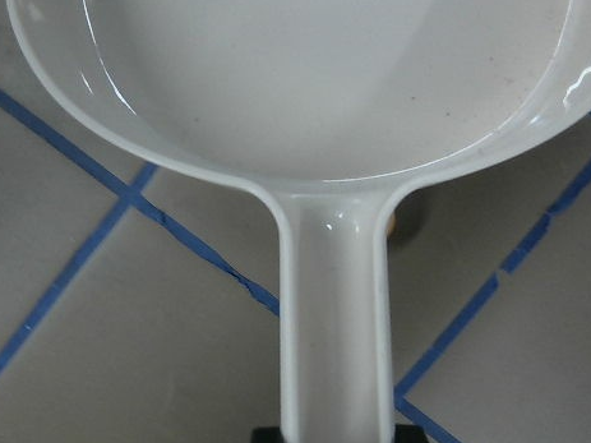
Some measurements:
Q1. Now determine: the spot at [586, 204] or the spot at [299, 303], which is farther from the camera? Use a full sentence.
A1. When the spot at [586, 204] and the spot at [299, 303] are compared by camera distance, the farther is the spot at [586, 204].

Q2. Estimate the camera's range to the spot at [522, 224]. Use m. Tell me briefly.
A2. The scene depth at the spot at [522, 224] is 0.407 m.

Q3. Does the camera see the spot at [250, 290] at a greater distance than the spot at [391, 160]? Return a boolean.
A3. True

